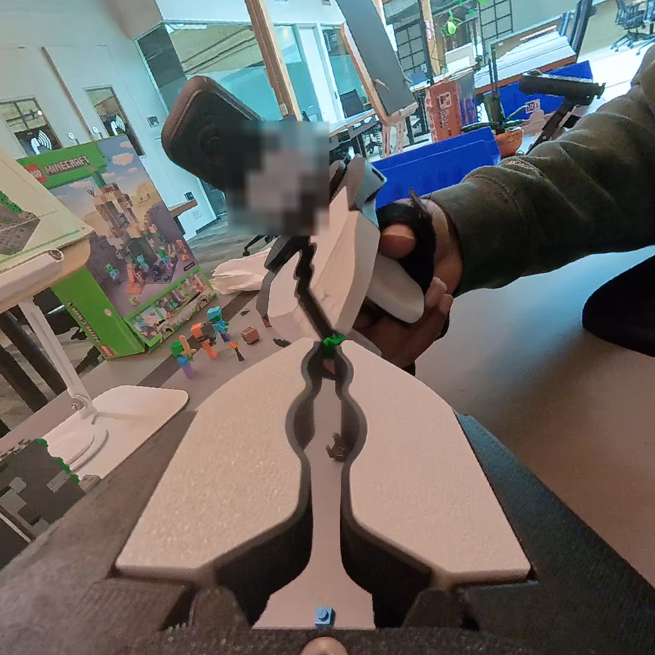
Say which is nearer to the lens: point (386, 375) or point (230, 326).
point (386, 375)
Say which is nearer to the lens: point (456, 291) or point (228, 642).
point (228, 642)
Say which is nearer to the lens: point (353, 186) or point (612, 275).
point (353, 186)
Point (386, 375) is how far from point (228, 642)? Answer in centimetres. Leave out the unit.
7.1
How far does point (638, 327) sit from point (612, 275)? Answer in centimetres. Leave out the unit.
11.7
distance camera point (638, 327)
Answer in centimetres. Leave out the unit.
28.9
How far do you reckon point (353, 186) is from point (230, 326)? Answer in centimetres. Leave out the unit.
43.9
